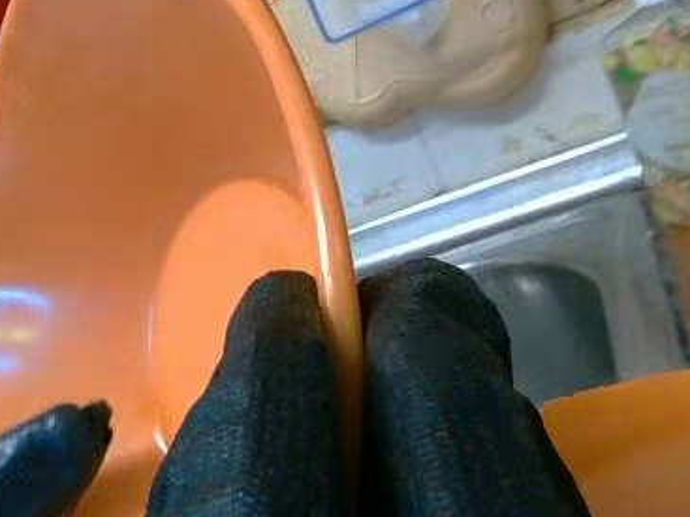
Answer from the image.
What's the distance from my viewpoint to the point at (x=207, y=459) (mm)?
Approximately 64 mm.
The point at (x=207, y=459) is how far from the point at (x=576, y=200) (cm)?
Roughly 51.1 cm.
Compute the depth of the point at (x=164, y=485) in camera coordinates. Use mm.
Around 66 mm.
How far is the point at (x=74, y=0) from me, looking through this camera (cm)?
About 16.1 cm.
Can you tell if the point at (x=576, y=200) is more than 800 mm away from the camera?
No
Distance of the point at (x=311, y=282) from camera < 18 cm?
Yes
